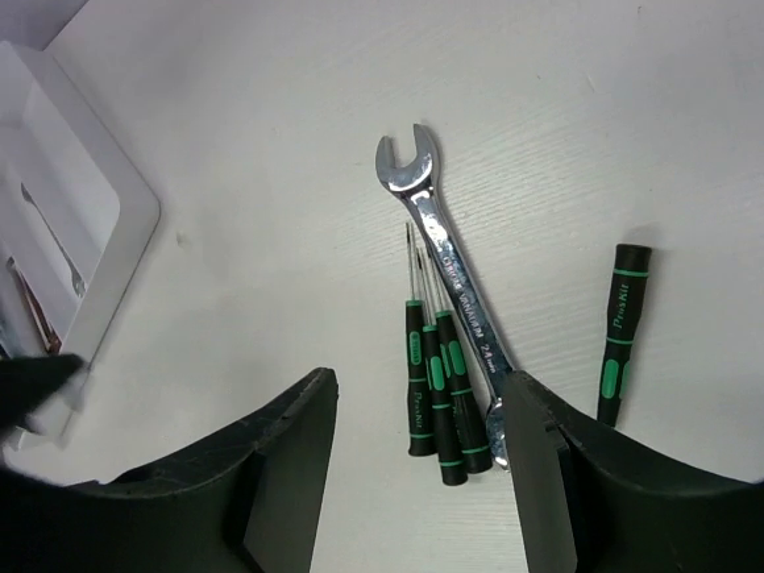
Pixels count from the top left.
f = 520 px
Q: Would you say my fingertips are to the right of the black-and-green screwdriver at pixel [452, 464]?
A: no
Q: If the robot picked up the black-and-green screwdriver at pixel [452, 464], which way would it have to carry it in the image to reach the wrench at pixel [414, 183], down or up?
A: up
